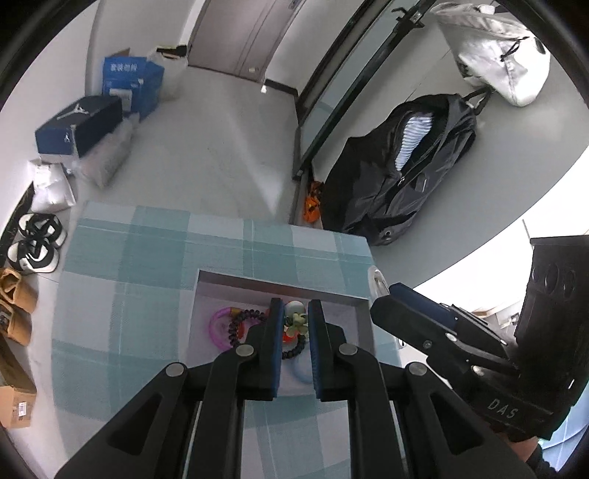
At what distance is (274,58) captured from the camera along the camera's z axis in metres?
1.561

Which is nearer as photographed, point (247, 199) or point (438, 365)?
point (438, 365)

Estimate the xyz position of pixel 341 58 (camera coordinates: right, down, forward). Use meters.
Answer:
(0.327, -1.328, 1.117)

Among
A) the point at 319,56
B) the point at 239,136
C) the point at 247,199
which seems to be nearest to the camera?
the point at 247,199

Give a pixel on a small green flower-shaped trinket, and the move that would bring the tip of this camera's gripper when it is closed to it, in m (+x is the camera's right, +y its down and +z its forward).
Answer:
(296, 318), offset (0.002, 0.001, -0.015)

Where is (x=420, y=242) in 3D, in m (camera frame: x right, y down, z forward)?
(0.295, -0.021, 0.471)

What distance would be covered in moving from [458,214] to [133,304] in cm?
56.1

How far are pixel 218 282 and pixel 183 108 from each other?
54.76 inches

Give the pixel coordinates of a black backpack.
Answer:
(401, 177)

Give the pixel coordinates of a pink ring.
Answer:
[214, 327]

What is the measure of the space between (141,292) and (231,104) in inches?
61.50

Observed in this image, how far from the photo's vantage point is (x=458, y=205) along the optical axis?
1.257 feet

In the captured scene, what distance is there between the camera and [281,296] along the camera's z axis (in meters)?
0.222

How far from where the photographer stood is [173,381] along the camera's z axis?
0.187ft

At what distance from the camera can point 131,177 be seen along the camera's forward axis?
69.2 centimetres

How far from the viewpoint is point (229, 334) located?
20.2cm

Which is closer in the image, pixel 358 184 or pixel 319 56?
pixel 358 184

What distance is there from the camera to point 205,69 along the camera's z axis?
1539 mm

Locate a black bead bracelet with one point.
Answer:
(242,324)

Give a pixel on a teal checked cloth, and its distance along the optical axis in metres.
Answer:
(129, 276), 0.190 metres

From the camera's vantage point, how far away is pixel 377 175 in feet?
1.383

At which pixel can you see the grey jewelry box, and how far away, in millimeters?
(279, 285), 200 millimeters

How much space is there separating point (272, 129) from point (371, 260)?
50.23 inches
